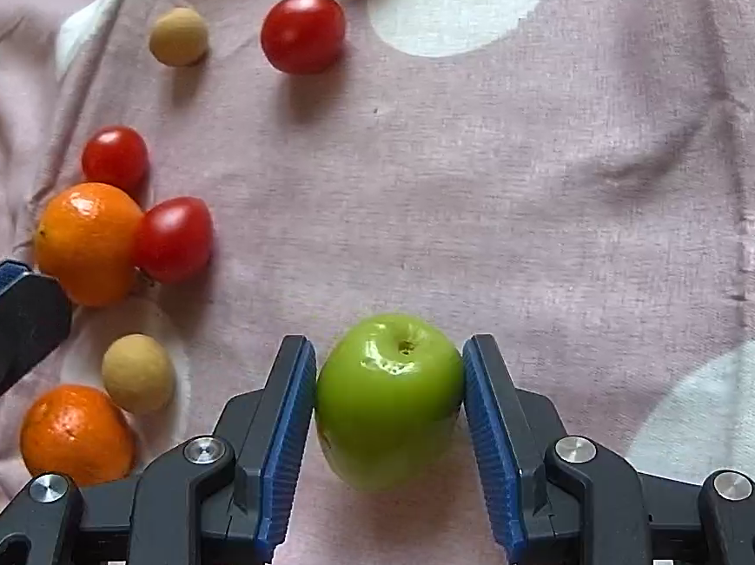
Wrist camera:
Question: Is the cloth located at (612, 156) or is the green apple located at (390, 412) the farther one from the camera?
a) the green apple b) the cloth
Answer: b)

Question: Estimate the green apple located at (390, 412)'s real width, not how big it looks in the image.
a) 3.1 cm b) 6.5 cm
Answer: a)

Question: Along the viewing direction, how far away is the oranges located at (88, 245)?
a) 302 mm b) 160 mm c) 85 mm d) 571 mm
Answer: b)

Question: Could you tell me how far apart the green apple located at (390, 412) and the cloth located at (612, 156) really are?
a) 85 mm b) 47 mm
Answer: a)

